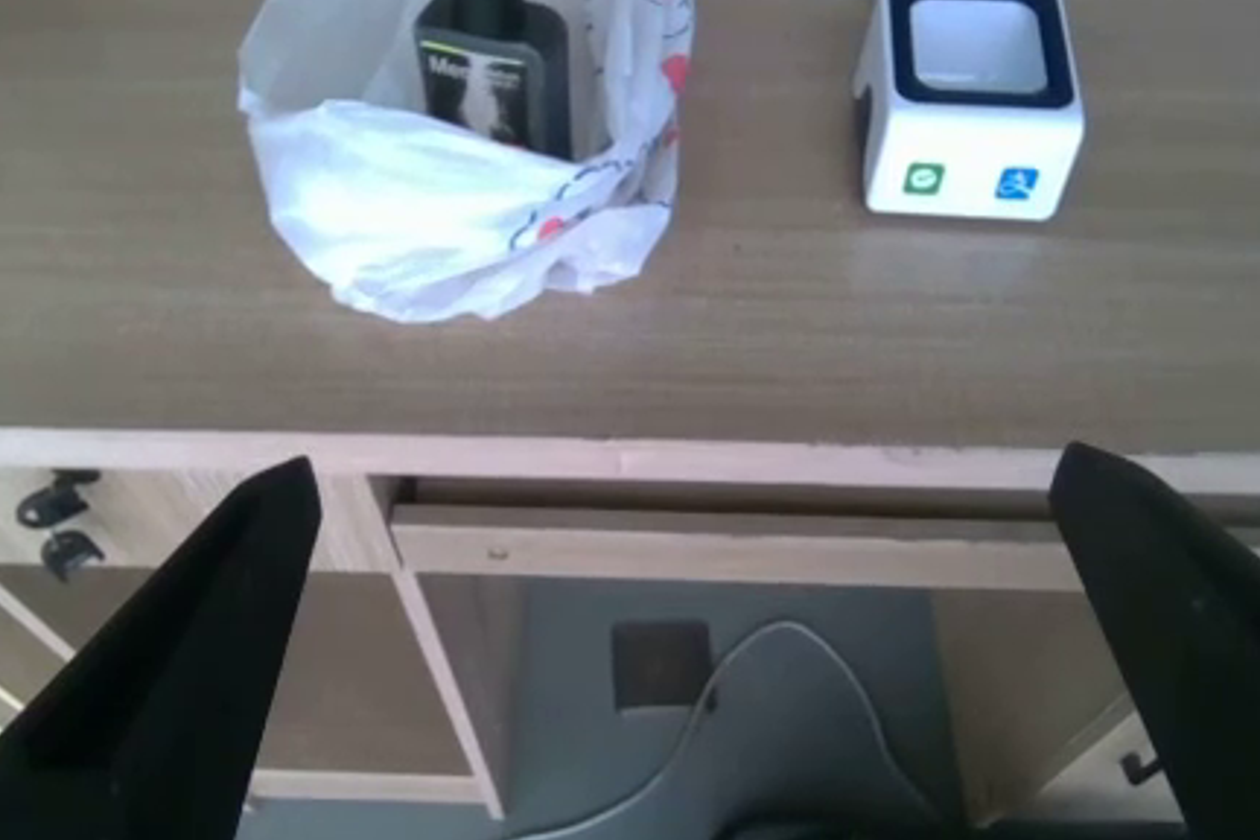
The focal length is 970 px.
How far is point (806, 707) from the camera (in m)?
1.076
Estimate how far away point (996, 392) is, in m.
0.425
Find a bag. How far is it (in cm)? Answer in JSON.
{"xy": [438, 220], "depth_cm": 40.7}
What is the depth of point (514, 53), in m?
0.405
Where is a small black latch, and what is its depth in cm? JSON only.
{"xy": [51, 506], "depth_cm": 45.0}
